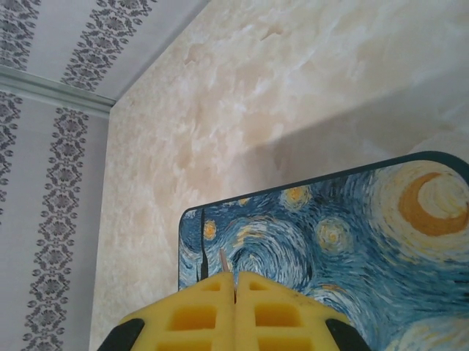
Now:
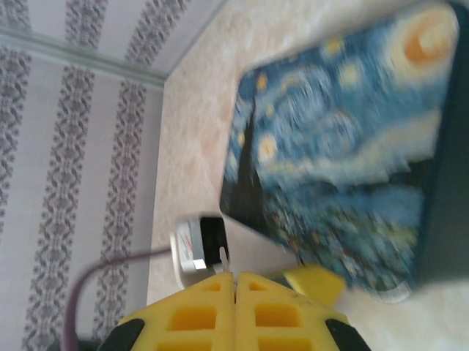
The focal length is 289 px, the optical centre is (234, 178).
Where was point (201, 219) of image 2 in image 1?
moved
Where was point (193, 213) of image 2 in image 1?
[147, 277]
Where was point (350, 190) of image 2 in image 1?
out of view
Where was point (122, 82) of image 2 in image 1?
[57, 109]
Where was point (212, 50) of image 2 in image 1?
[167, 82]
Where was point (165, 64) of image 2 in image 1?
[112, 90]
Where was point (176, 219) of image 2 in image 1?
[124, 277]
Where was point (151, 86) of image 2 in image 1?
[94, 113]
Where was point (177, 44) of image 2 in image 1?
[125, 69]
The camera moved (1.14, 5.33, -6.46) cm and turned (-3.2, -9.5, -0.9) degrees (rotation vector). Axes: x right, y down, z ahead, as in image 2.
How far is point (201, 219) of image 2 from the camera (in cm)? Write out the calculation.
Match in image 1: it moved, so can't triangulate
Estimated depth ~ 22.7 cm
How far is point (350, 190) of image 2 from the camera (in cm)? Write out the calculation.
Match in image 1: out of view, so can't triangulate
Estimated depth ~ 14.3 cm
